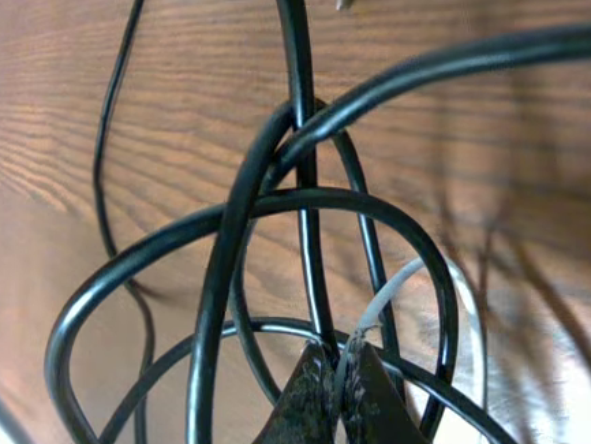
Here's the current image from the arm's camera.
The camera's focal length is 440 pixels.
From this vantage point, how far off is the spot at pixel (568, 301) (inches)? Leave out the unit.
5
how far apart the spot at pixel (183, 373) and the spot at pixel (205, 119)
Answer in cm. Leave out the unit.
14
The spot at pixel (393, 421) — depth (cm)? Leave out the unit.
6
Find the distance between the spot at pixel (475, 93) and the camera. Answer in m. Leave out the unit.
0.14
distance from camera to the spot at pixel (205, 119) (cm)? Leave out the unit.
24
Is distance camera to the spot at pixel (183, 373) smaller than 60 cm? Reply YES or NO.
YES.
